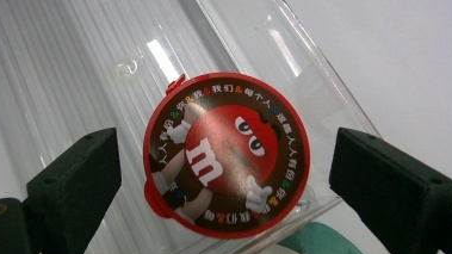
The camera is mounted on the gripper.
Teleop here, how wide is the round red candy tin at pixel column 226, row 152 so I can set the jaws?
6.3 centimetres

